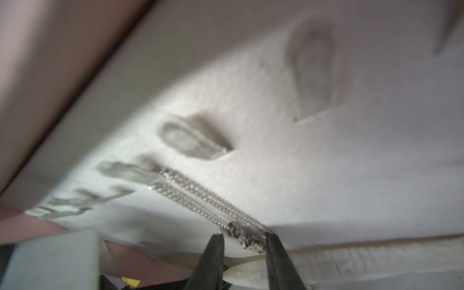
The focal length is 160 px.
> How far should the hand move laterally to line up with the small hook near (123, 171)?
4.9 cm to the left.
